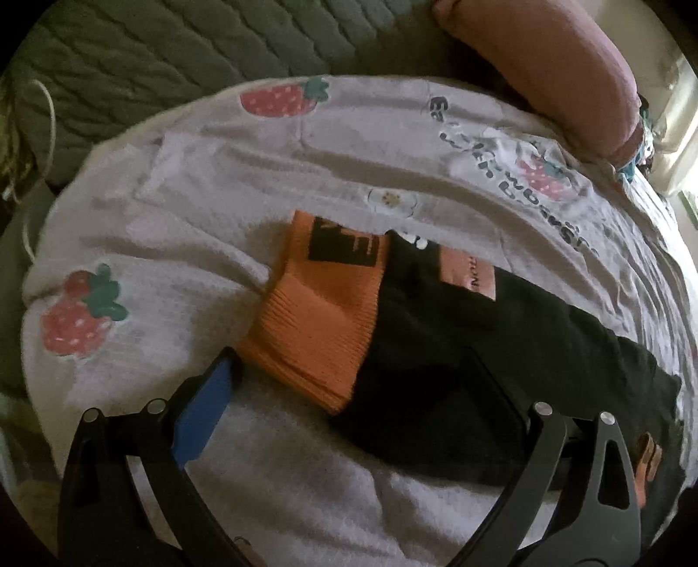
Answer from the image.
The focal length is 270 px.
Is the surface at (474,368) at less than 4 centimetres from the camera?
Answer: no
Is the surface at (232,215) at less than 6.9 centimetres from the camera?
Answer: no
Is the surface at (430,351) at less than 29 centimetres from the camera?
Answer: yes
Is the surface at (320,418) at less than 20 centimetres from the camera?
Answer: yes
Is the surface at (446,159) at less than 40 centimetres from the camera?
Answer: yes
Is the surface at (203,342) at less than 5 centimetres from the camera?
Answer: no
